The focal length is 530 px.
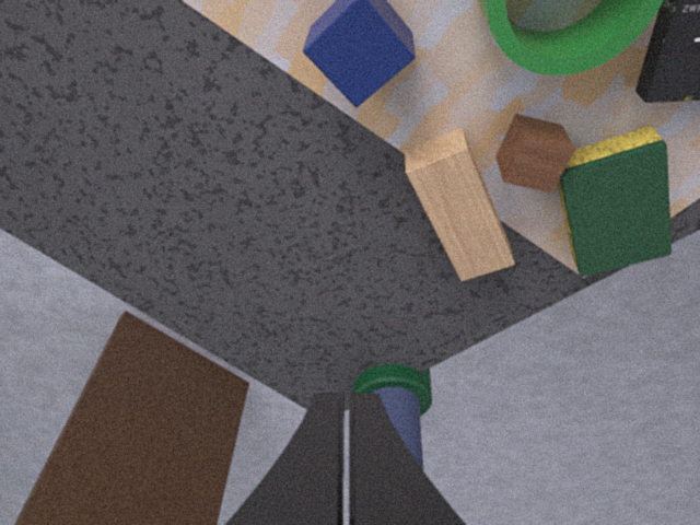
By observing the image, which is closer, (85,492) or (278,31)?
(278,31)

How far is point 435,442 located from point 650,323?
1061mm

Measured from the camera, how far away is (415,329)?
21.67 inches

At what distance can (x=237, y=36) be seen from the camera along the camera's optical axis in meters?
0.362

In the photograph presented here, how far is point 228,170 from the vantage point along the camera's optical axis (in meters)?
0.433

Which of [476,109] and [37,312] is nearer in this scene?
[476,109]

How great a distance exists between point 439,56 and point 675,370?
6.810ft

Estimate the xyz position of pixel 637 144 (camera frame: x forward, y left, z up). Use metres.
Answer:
(0.379, -0.205, 0.084)

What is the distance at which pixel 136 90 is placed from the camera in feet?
1.284

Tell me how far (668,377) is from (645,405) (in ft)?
0.607

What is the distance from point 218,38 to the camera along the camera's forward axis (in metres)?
0.364

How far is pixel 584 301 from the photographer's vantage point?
5.840 feet

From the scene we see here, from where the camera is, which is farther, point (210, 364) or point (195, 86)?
point (210, 364)

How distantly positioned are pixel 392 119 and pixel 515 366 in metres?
1.811

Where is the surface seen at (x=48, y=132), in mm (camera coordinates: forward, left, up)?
(419, 238, 102)

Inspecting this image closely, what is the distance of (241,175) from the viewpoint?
43.6 centimetres

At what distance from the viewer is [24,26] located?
0.365m
